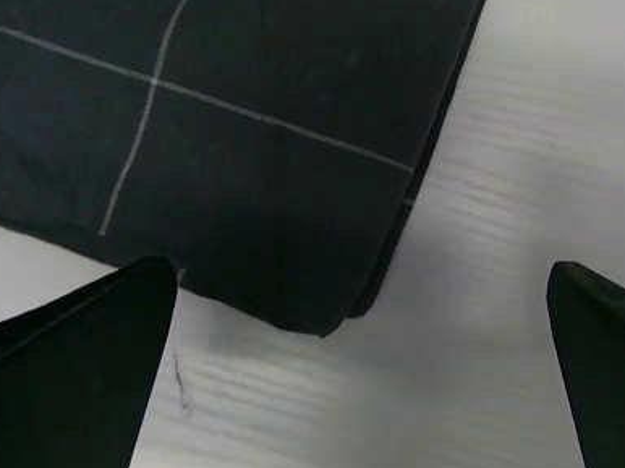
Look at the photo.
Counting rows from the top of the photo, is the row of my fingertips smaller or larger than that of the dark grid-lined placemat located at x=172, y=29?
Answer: Larger.
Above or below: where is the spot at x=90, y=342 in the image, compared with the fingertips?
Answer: Below.
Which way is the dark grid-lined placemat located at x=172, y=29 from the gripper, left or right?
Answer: Left.
